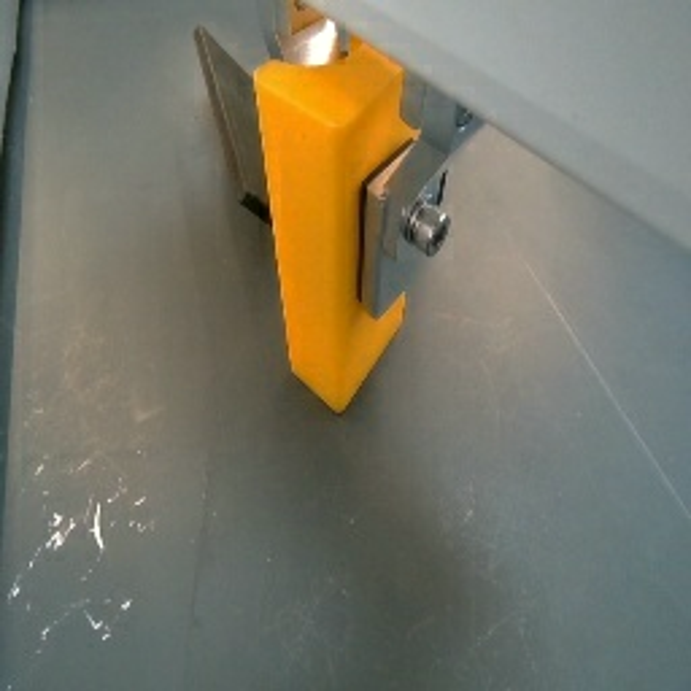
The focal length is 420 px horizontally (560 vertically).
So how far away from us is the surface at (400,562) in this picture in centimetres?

The depth is 15.1 centimetres.

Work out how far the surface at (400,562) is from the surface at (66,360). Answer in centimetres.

Straight line: 16.1 centimetres.

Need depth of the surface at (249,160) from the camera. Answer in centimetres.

Looks like 20.1 centimetres.

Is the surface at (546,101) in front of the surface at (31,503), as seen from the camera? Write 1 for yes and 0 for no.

1

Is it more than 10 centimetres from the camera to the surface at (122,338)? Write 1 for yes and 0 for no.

1

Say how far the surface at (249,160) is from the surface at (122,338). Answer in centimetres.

I'd say 8.7 centimetres.

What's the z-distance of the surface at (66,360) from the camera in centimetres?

Close to 19.0 centimetres.

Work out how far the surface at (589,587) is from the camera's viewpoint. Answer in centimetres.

The camera is 14.6 centimetres from the surface at (589,587).

